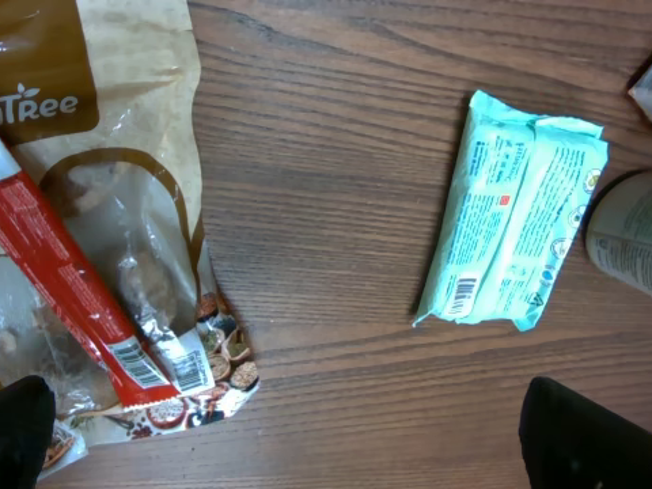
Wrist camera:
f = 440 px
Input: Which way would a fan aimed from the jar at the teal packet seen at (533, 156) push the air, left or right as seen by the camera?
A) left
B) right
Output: A
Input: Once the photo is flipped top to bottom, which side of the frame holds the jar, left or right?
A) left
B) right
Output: B
